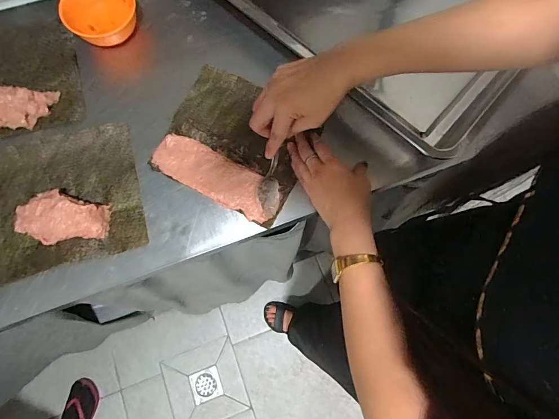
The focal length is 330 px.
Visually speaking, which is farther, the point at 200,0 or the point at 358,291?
the point at 200,0

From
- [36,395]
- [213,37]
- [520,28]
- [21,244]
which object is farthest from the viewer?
[36,395]

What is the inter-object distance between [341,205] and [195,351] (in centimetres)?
102.6

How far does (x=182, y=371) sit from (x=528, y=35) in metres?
1.271

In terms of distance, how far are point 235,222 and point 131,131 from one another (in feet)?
0.678

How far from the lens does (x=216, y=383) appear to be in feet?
3.849

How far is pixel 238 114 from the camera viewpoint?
0.491m

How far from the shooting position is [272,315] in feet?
3.911

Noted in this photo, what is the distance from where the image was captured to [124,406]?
1.137 m

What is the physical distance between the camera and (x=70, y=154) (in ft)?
1.535

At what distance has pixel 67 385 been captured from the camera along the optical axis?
1117mm

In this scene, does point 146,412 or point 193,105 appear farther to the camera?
point 146,412

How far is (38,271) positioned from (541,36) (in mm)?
596

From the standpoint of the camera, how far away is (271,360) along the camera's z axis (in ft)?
3.906

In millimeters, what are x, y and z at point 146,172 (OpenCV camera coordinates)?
(-187, -53, 468)

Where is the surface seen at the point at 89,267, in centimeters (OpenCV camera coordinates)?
(-24.4, 7.4, 42.6)

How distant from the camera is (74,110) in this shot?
1.591 feet

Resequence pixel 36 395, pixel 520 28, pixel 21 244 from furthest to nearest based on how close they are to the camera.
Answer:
1. pixel 36 395
2. pixel 21 244
3. pixel 520 28

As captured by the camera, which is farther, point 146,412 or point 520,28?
point 146,412

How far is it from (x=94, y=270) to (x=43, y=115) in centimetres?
24.7

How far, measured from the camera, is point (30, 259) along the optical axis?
42.5 cm

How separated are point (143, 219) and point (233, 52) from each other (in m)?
0.293

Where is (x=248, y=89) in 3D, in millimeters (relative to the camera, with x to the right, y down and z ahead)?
(-47, -179, 497)
